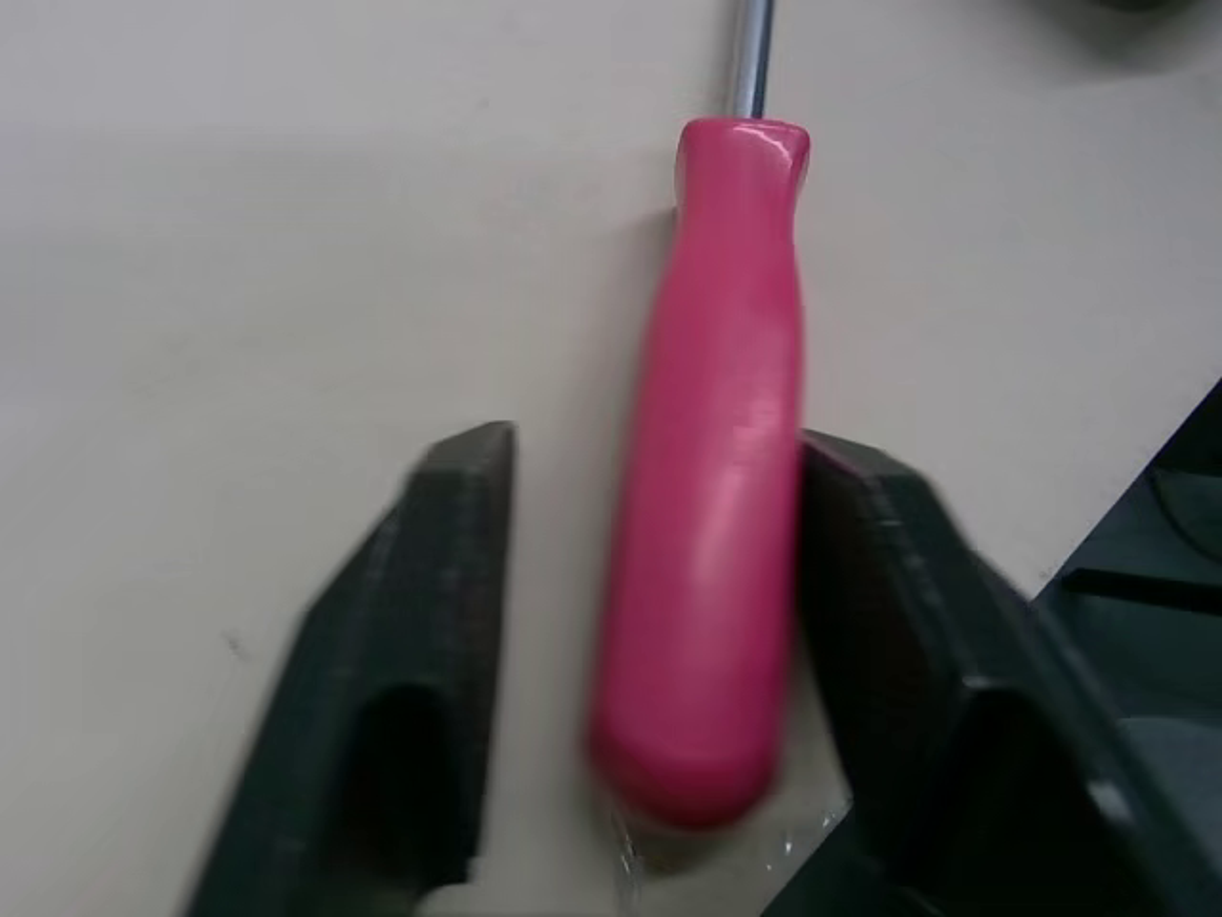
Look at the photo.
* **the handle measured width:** 0.021 m
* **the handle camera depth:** 0.083 m
